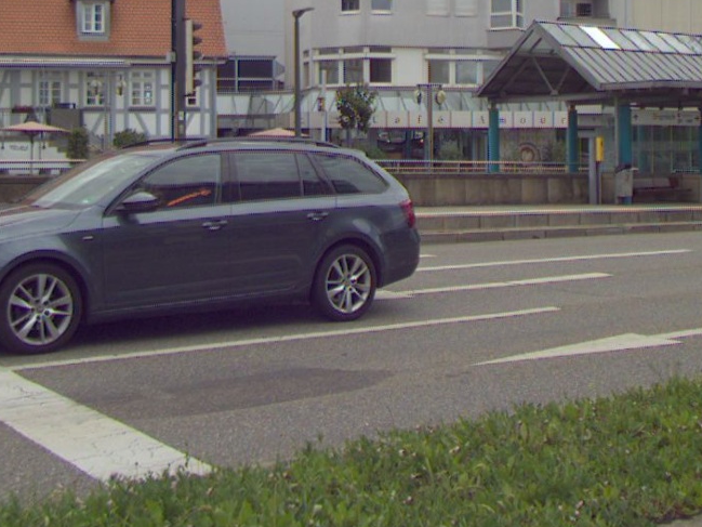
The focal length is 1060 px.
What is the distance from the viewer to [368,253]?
29.9 ft

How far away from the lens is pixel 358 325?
28.0 ft

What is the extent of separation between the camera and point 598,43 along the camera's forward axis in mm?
29951

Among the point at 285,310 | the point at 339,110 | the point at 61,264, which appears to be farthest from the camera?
the point at 339,110

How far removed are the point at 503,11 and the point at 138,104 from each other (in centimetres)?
1968

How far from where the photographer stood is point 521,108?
50.1 meters

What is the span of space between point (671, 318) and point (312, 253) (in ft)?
9.92

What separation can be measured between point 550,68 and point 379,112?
1616cm

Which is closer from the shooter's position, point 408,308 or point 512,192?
point 408,308

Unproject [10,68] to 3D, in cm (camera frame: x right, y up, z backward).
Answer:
(-1214, 661, -3672)

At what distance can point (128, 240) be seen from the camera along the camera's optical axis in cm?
772

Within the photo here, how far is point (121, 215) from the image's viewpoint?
7619 mm

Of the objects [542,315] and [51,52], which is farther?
[51,52]

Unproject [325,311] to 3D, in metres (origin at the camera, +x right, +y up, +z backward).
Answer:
(-0.22, -0.36, -8.81)

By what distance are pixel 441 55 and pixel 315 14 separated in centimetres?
627

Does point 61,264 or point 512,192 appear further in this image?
point 512,192

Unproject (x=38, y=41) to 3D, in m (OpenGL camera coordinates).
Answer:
(-11.19, 7.57, -36.91)

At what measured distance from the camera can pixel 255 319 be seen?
8950 mm

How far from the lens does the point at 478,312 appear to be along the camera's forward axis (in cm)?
930

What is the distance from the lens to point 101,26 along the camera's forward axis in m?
37.8

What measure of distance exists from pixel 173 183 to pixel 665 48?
26.0 metres

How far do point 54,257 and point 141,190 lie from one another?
173 centimetres

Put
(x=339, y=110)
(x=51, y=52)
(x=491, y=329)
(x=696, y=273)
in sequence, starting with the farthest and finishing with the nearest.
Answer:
(x=339, y=110)
(x=51, y=52)
(x=696, y=273)
(x=491, y=329)
